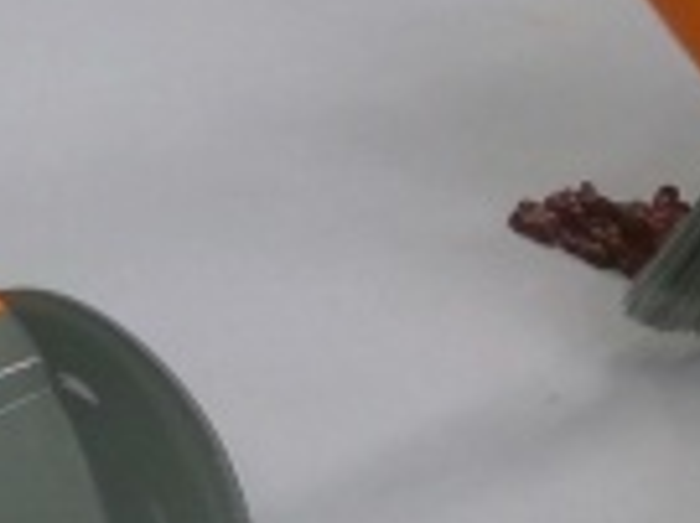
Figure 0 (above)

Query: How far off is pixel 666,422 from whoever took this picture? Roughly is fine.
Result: Roughly 0.29 m.
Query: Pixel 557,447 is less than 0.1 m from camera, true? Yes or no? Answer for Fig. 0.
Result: No.
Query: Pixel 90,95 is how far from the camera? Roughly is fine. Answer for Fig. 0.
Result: Roughly 0.36 m.
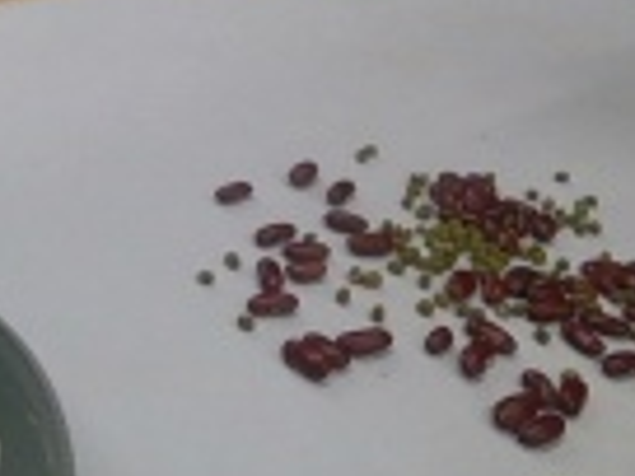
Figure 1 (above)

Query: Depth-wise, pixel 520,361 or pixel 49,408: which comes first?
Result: Pixel 49,408.
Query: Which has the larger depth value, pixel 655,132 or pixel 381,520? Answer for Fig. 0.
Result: Pixel 655,132.
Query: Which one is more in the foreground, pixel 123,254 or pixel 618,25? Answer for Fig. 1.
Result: Pixel 123,254.
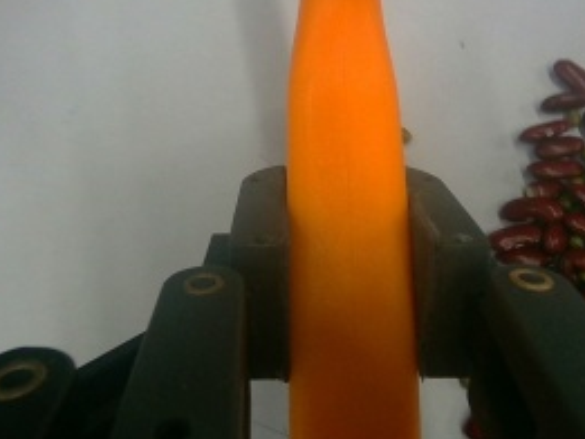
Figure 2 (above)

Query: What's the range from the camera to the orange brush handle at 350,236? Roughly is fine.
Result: Roughly 0.08 m.
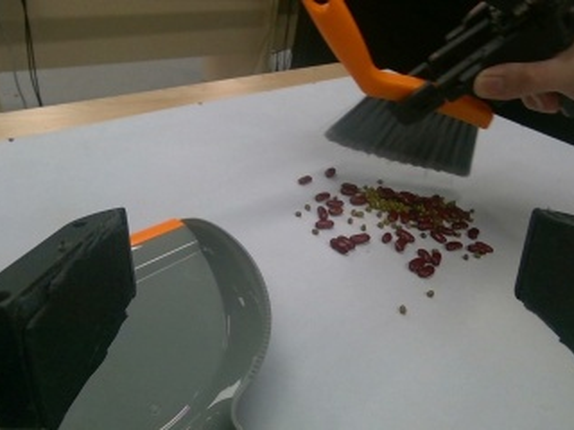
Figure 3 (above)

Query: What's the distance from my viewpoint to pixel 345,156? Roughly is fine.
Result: Roughly 0.41 m.
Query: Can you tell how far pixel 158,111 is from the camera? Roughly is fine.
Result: Roughly 0.43 m.
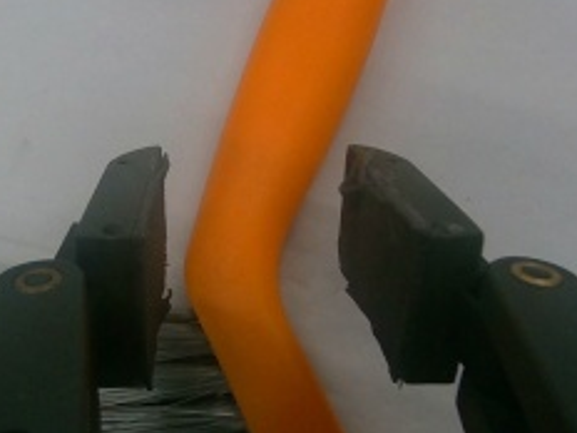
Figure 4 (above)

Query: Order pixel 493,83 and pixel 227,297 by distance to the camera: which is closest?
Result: Pixel 227,297.
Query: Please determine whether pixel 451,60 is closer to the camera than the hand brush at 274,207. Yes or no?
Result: No.
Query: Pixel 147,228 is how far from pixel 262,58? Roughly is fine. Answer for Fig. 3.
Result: Roughly 1.71 m.
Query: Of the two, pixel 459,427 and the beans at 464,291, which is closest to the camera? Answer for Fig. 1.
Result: Pixel 459,427.
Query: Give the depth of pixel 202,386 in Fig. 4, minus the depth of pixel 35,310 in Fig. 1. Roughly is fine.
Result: -0.18 m.
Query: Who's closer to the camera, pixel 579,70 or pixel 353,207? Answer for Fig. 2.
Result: Pixel 353,207.
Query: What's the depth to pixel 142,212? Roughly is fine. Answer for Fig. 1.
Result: Roughly 0.34 m.
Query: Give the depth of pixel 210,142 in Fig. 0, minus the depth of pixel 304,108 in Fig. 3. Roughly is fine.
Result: -0.15 m.
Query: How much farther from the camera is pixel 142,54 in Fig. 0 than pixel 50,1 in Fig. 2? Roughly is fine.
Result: 0.20 m.
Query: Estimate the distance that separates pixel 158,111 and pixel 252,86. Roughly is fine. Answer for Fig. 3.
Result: Roughly 0.19 m.
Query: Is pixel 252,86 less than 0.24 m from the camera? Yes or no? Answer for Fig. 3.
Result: No.
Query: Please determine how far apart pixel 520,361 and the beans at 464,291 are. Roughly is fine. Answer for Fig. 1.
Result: Roughly 0.03 m.
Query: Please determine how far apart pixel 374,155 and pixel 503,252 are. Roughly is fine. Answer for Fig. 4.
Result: Roughly 0.05 m.
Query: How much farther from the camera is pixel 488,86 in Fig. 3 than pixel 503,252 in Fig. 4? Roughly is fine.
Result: 0.14 m.
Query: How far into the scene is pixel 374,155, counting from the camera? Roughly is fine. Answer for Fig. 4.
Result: Roughly 0.10 m.
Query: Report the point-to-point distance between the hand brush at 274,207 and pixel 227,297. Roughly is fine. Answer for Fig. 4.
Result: Roughly 0.02 m.
